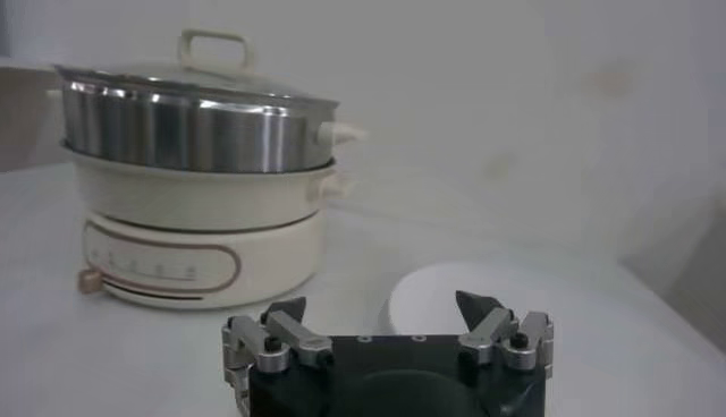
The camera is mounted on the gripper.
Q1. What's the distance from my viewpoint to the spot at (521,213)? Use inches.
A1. 27.8

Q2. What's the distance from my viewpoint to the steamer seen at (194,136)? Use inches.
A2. 12.5

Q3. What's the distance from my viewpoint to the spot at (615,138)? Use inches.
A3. 25.4

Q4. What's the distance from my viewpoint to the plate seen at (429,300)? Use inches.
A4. 17.4

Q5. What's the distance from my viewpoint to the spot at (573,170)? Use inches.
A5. 26.4

